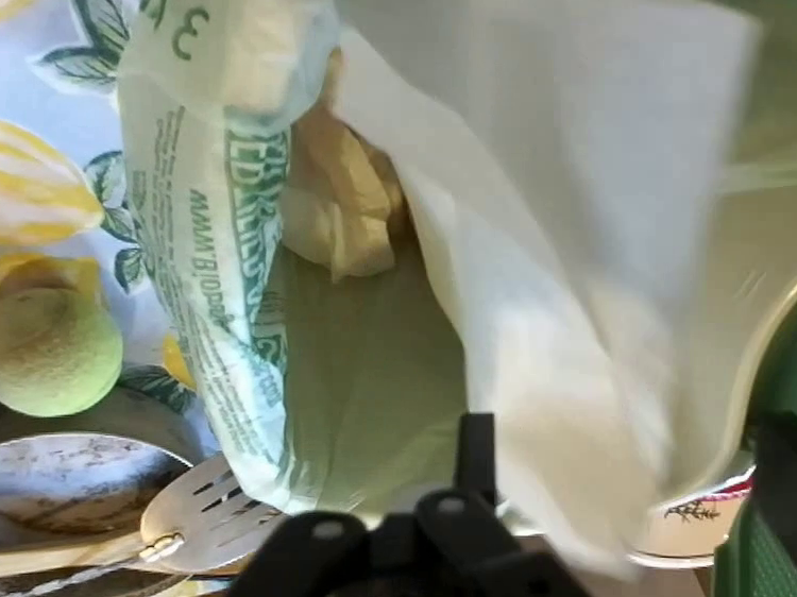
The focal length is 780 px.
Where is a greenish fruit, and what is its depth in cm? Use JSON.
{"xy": [48, 347], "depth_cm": 38.6}
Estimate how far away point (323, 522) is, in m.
0.115
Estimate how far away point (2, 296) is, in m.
0.420
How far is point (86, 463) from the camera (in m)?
0.509
